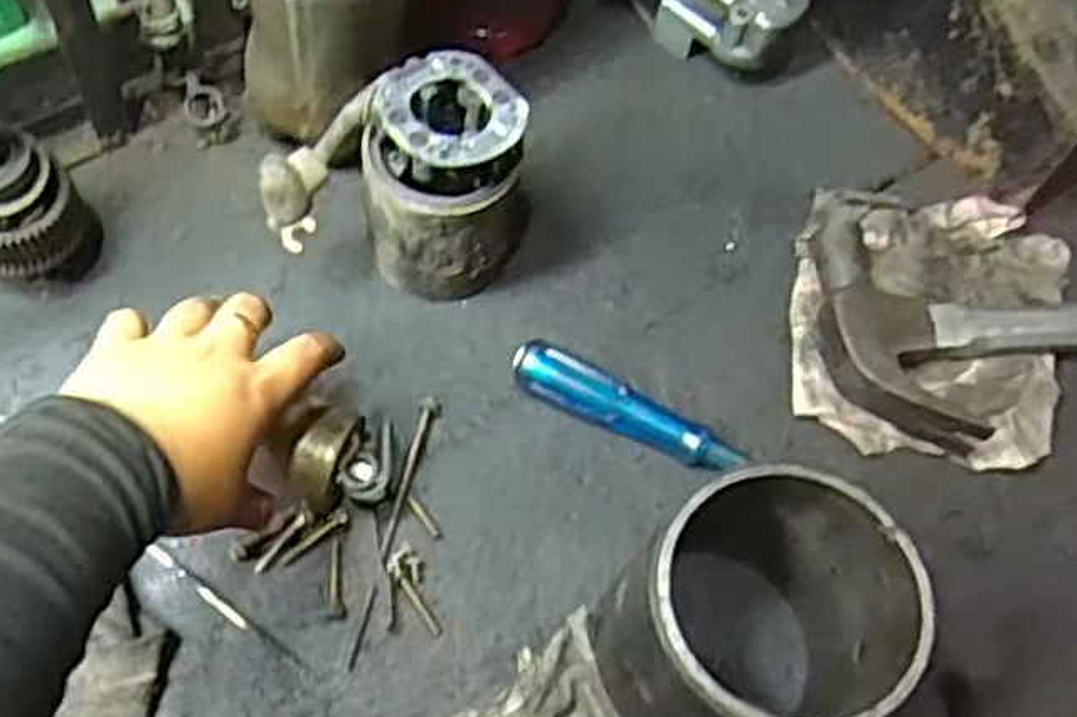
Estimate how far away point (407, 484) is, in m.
0.529
